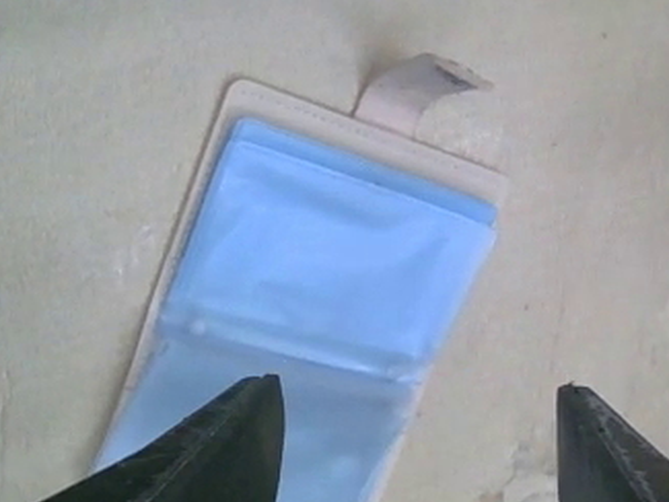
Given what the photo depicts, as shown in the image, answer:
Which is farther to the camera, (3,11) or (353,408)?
(353,408)

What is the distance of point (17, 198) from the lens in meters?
0.259

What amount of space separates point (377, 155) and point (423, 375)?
82 millimetres

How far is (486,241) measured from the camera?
0.305m

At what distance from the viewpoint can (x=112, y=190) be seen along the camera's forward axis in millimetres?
267

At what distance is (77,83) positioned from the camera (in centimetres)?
25.4

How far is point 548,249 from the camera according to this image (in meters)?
0.325

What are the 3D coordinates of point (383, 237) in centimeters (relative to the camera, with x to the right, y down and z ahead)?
(1.7, -0.4, 28.6)

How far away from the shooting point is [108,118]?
0.260m

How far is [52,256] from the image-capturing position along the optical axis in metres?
0.268

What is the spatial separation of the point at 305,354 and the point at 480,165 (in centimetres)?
8.7

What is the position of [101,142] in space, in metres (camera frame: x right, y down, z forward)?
(-0.064, -0.031, 0.262)

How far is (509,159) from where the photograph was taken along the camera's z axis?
306mm

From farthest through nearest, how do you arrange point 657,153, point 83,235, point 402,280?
point 657,153 → point 402,280 → point 83,235

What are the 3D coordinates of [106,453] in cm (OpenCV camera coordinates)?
(-6.9, 6.3, 28.7)

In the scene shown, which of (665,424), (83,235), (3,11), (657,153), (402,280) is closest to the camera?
(3,11)

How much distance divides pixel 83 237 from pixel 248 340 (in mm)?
57

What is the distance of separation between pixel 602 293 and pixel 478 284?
0.057m

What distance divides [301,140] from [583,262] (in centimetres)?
12.7

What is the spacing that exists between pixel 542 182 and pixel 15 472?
19.7 centimetres

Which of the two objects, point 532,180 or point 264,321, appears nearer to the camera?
point 264,321

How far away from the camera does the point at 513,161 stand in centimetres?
30.8

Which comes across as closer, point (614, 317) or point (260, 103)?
point (260, 103)
